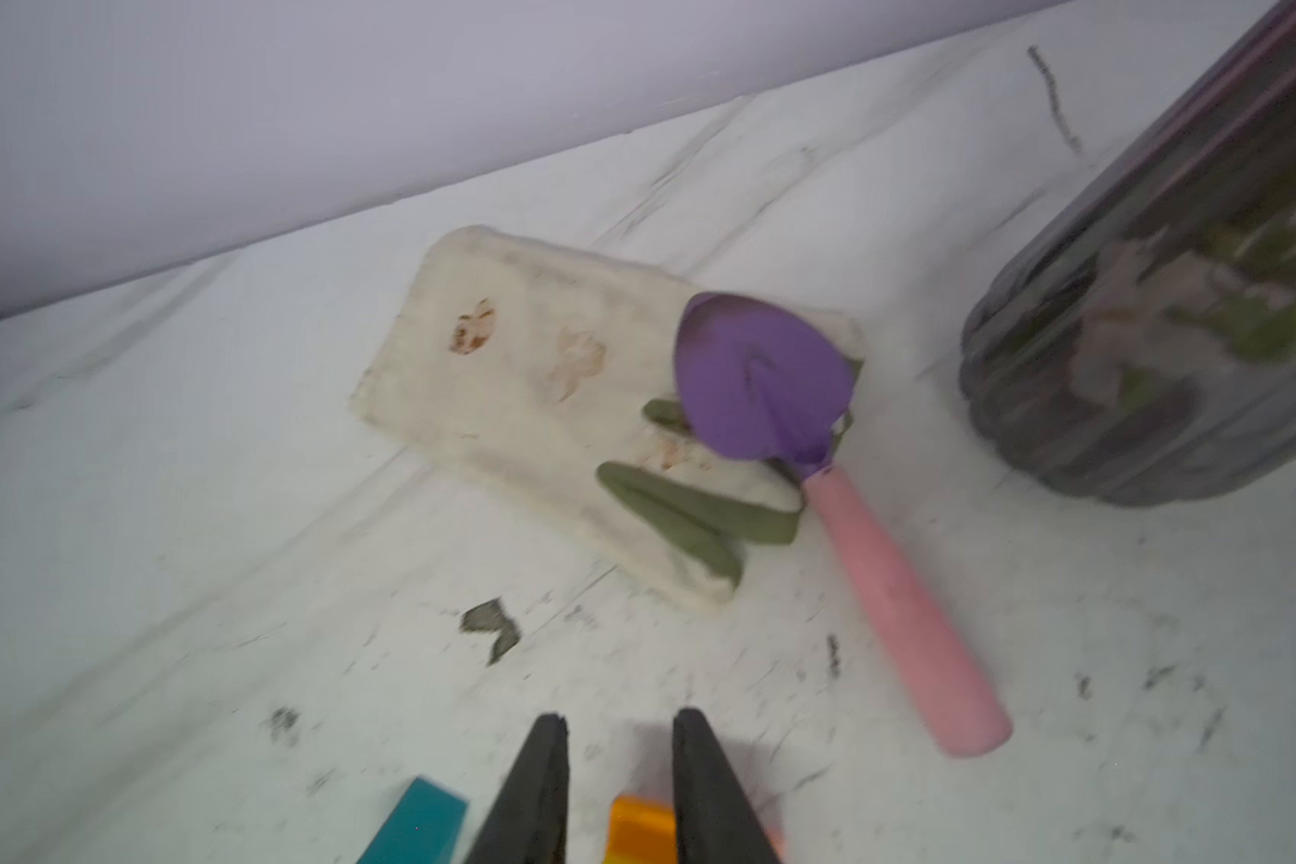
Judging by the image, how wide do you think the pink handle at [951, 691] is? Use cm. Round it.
About 2 cm across.

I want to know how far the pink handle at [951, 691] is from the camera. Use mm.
Depth: 175 mm.

